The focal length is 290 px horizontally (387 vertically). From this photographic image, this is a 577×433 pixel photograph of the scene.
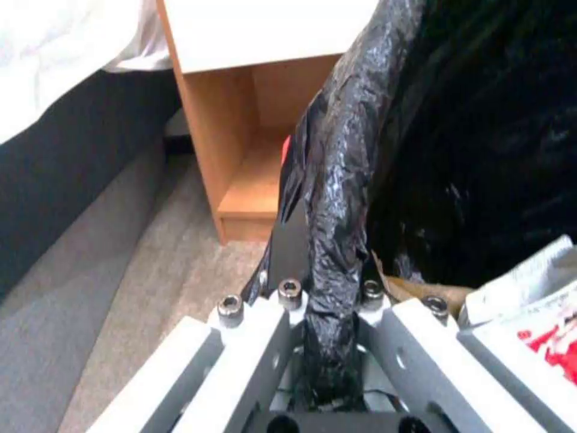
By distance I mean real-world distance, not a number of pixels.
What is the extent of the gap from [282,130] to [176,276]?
0.377 metres

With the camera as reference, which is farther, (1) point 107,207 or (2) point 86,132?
(1) point 107,207

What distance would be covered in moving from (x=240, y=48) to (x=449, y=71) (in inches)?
12.72

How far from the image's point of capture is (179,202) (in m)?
0.731

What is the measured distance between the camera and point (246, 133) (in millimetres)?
695

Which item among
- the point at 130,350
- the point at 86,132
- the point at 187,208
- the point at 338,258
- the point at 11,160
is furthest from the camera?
the point at 187,208

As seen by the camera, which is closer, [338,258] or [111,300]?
[338,258]

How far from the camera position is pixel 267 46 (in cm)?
40.6

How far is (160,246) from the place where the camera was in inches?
24.89

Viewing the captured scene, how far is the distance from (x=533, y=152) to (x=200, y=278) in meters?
0.509

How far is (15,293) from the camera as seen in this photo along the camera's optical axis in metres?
0.343

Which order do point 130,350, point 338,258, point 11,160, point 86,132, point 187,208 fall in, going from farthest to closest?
1. point 187,208
2. point 130,350
3. point 86,132
4. point 11,160
5. point 338,258

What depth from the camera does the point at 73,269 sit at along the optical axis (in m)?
0.439

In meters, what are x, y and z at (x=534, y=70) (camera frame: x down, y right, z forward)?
(-0.063, 0.138, 0.164)

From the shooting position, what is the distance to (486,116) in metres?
0.185

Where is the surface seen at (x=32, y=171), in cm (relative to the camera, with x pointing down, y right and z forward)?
(-3.9, -28.6, 32.0)

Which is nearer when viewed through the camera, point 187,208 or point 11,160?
point 11,160

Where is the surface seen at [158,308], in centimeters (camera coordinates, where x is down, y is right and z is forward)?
(12.0, -23.7, 52.4)

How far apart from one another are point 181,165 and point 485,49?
81.7cm

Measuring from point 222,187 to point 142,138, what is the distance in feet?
0.513

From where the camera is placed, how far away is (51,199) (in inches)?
13.92

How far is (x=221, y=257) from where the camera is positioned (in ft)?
1.921

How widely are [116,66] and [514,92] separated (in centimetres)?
44.9
